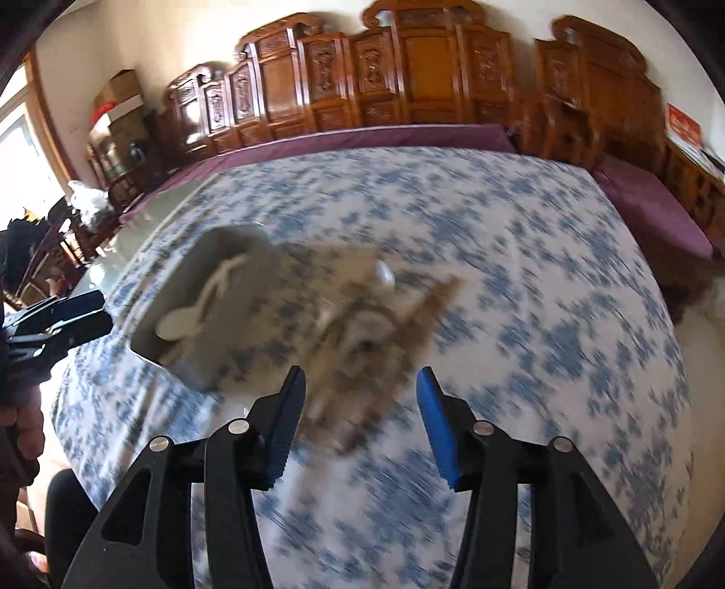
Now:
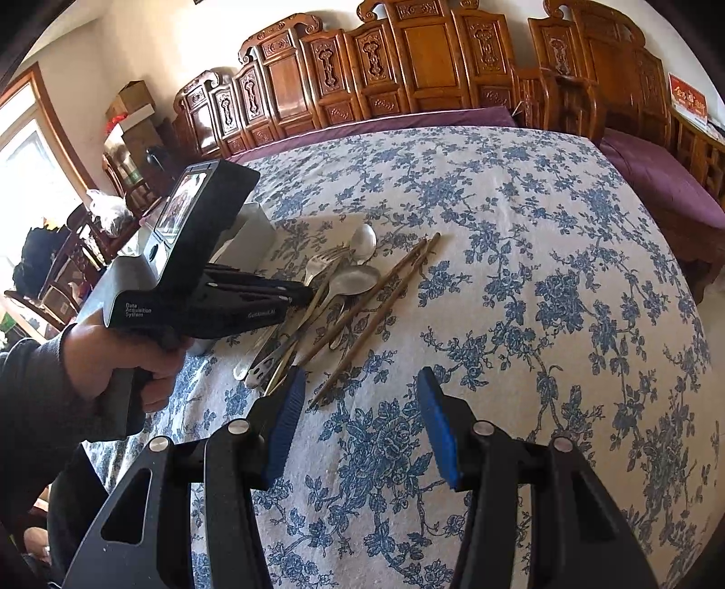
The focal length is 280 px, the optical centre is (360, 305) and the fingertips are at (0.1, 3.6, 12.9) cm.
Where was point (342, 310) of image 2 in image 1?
[360, 355]
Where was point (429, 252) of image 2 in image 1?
[445, 295]
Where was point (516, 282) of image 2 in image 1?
[527, 332]
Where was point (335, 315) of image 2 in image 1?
[354, 360]
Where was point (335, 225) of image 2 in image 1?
[344, 256]
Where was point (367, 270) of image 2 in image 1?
[384, 313]
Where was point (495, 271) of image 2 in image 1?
[508, 320]
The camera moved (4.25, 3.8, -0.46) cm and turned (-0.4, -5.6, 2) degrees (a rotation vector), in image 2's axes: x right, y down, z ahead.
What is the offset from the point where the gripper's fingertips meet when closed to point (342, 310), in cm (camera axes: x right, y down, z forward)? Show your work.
Same point in image 1: (360, 355)
Lens distortion: small
Corrected for the turn = (360, 355) rotated by (0.4, 5.6, -2) degrees = (389, 353)
Shift in x = 389 - 342 = 47 px
Pixels from centre = 389 - 360 = 29 px
Depth = (focal length * move right - pixels from centre * move ahead) / shift = (280 * 4.25 - 29 * (-0.46)) / 47 = (1190 - (-13.34)) / 47 = 1203.34 / 47 = 25.6 cm
Right of the camera = (x - centre x) * depth / focal length = (342 - 360) * 25.6 / 280 = -1.6 cm
Down from the camera = (y - centre y) * depth / focal length = (310 - 305) * 25.6 / 280 = 0.5 cm
Offset = (right, down, depth) - fingertips = (-1.6, 0.5, 25.6) - (0.1, 3.6, 12.9) = (-1.7, -3.1, 12.7) cm
Between the fingers? no
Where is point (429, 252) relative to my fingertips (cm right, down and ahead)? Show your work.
Same point in image 1: (445, 295)
Lens distortion: small
Corrected for the turn = (445, 295) rotated by (0.4, 5.6, -2) degrees = (475, 289)
Shift in x = 475 - 429 = 46 px
Pixels from centre = 475 - 360 = 115 px
Depth = (focal length * move right - pixels from centre * move ahead) / shift = (280 * 4.25 - 115 * (-0.46)) / 46 = (1190 - (-52.9)) / 46 = 1242.9 / 46 = 27.0 cm
Right of the camera ≈ 6.8 cm
Down from the camera ≈ -5.4 cm
Offset = (right, down, depth) - fingertips = (6.8, -5.4, 27.0) - (0.1, 3.6, 12.9) = (6.7, -9.0, 14.1) cm
Between the fingers? no
